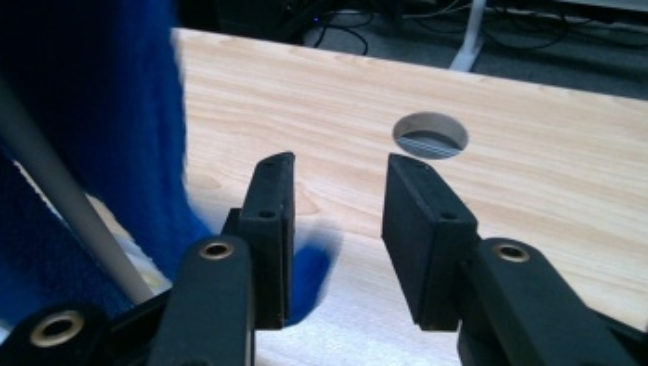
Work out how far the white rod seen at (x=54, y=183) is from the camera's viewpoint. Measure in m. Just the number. 0.094
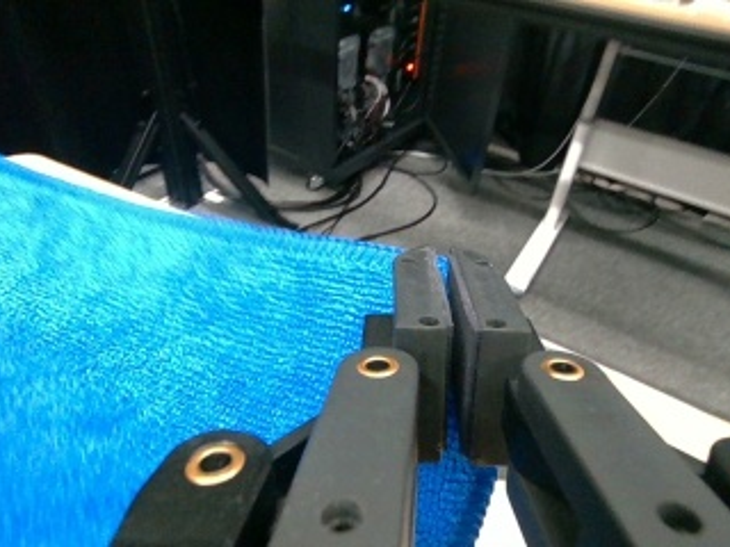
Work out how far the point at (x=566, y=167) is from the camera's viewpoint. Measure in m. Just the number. 1.387
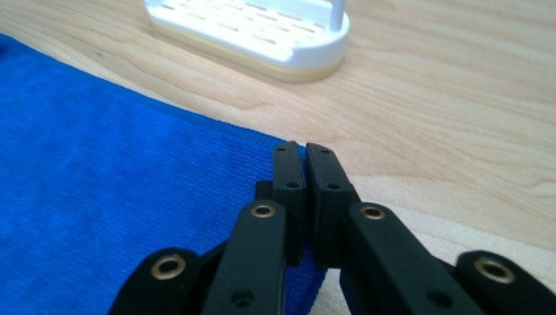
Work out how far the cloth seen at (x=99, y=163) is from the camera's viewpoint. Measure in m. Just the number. 0.146
